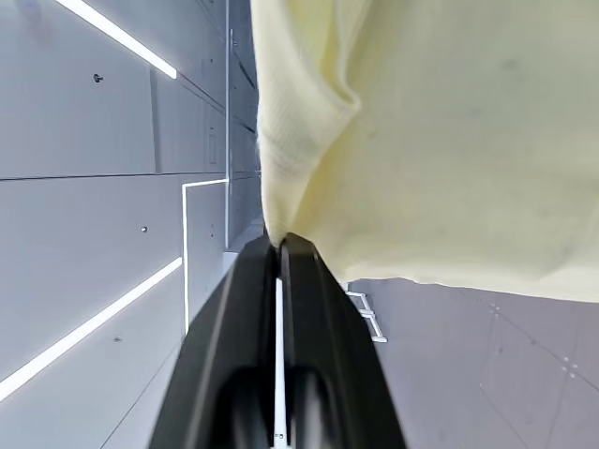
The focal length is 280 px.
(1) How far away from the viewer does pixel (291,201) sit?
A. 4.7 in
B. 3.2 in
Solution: B
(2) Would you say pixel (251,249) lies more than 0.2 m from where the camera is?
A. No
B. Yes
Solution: A
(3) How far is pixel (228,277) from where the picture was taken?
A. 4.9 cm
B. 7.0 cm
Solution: B
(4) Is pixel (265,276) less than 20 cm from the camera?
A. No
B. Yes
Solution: B
